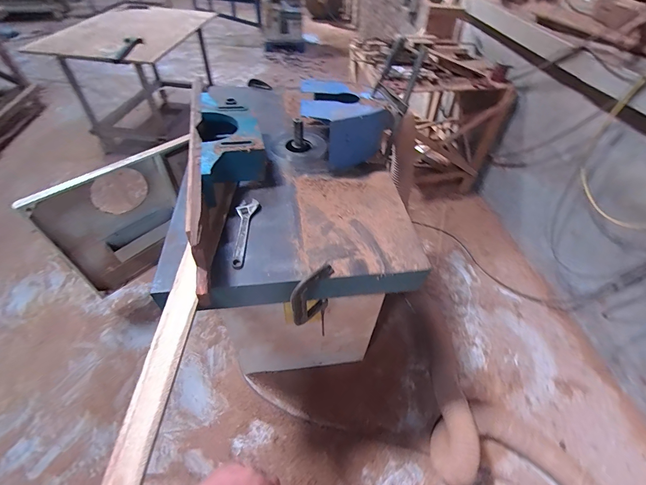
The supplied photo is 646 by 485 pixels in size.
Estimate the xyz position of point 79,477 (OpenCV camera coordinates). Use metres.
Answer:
(-0.802, 0.774, 1.090)

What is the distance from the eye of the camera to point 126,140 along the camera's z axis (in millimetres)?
2317

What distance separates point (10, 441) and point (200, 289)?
1164 millimetres

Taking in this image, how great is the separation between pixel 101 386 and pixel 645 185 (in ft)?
7.389

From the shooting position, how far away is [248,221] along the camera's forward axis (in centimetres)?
84.9

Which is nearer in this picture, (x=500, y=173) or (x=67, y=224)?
(x=67, y=224)

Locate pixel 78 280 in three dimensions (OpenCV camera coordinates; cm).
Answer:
(-113.9, 17.5, 150.7)

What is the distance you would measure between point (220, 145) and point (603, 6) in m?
1.743

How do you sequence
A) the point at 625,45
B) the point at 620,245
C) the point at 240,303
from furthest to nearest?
the point at 620,245 > the point at 625,45 > the point at 240,303

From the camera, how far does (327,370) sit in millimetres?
1372

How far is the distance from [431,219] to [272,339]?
4.376 ft

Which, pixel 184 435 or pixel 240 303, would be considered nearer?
pixel 240 303

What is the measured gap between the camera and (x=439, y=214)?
2.036 metres

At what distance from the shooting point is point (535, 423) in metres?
1.240

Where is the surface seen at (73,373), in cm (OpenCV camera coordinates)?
(-99.5, 52.1, 130.6)

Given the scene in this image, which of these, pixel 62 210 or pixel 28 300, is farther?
pixel 28 300

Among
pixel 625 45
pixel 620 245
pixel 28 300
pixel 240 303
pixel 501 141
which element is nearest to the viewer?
pixel 240 303

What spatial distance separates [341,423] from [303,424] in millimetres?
151

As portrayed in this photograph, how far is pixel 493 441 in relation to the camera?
1.168m

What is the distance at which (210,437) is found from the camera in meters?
1.192

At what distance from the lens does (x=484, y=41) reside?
1.936 metres

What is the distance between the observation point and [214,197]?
89.6 centimetres

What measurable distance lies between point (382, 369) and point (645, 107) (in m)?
1.433
